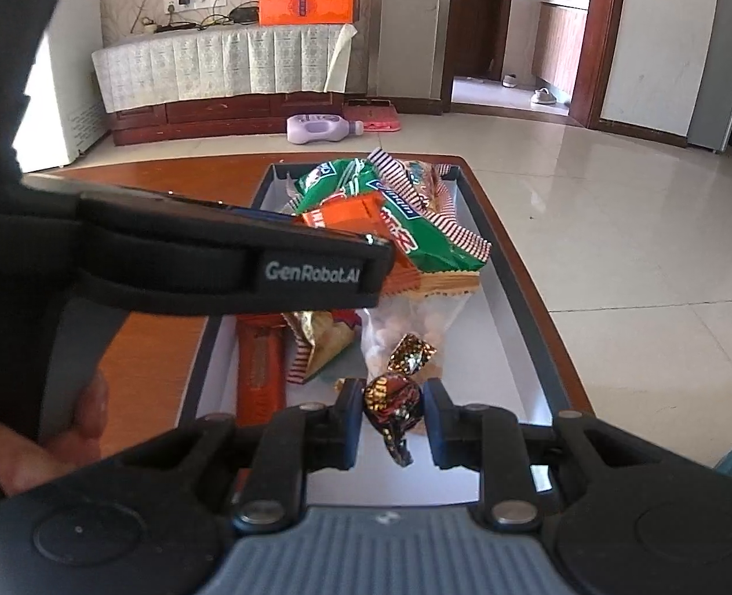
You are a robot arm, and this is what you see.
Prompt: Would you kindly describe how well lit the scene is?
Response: The scene is well lit, with bright light reflecting off the floor.

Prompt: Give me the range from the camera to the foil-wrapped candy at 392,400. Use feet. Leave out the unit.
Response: 0.4

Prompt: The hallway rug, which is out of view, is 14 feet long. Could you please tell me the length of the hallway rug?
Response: The hallway rug is 14 feet long.

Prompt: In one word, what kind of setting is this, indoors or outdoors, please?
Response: Indoors

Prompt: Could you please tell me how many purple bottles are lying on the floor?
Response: One bottle

